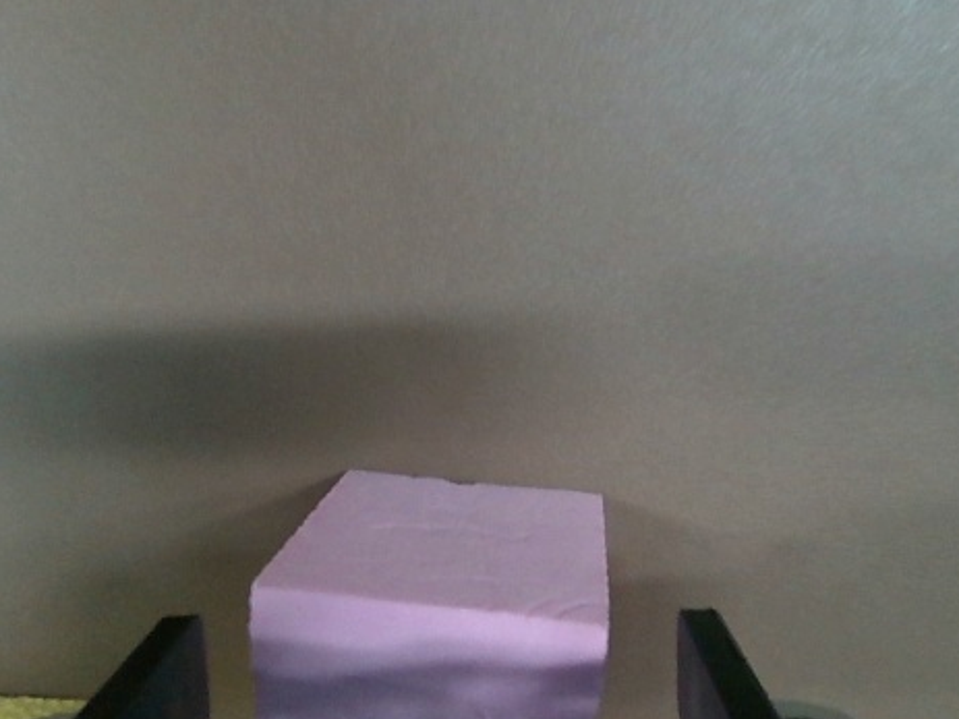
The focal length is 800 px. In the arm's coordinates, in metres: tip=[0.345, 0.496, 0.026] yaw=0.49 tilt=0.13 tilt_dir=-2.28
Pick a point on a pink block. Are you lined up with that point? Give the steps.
Pink block: pixel (433, 703)
Spot straight below the gripper: (445, 622)
Gap right in the picture ≈ 0.003 m
Gap up in the picture ≈ 0.001 m
Picture right, in the arm's axes = (cos(yaw), sin(yaw)) = (cos(0.49), sin(0.49)) = (0.882, 0.471)
Picture up, in the arm's axes = (-sin(yaw), cos(yaw)) = (-0.471, 0.882)
Move = gap right × picture right + gap up × picture up = 0.003 × (0.882, 0.471) + 0.001 × (-0.471, 0.882) = (0.002, 0.002) m
Target = tip + move = (0.345, 0.496) + (0.002, 0.002) = (0.347, 0.498) m
Length of the move = √(0.002² + 0.002²) = 0.003 m
Lined up (within 0.02 m)? 0.003 < 0.02, so yes
